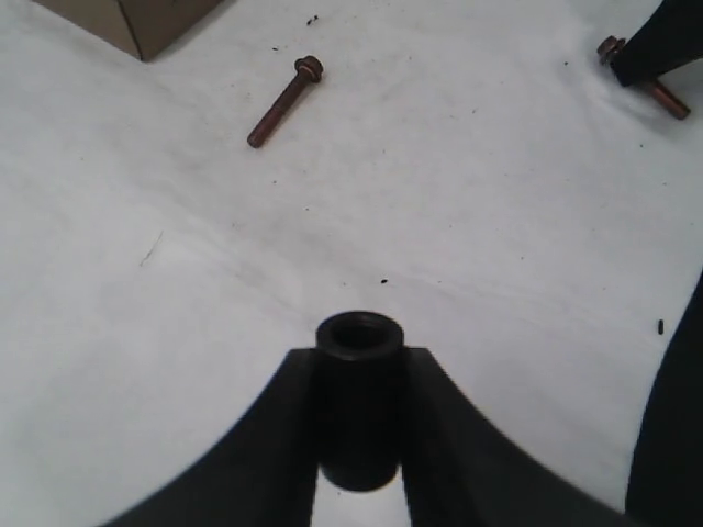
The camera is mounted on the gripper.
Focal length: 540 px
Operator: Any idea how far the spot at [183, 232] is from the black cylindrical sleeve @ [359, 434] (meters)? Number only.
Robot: 0.240
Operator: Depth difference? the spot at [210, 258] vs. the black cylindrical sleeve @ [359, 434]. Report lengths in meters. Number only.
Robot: 0.206
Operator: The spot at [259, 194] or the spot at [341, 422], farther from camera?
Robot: spot at [259, 194]
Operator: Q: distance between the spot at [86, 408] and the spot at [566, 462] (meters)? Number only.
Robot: 0.238
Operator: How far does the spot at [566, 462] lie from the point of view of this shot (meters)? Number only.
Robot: 0.265
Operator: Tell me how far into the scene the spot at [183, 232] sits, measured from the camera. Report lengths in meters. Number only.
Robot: 0.321
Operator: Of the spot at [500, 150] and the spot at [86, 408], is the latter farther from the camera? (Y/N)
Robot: N.
